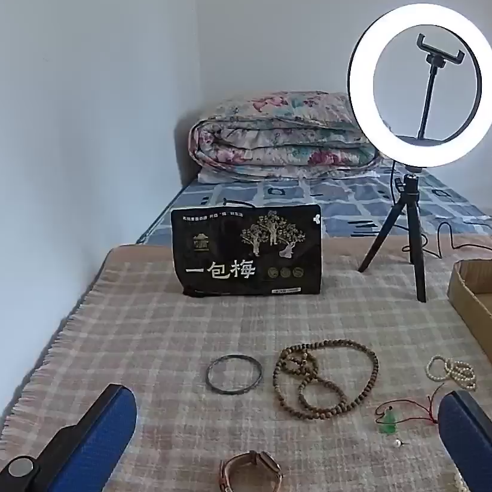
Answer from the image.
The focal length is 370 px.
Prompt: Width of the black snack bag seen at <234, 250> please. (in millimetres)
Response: Approximately 140 millimetres.

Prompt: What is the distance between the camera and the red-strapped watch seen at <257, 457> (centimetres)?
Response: It's about 31.9 centimetres away.

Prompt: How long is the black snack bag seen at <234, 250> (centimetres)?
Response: 23.2 centimetres.

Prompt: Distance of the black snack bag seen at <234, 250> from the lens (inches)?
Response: It's about 22.5 inches away.

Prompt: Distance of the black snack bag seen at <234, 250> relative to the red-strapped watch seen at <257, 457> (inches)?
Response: About 13.3 inches, straight-line.

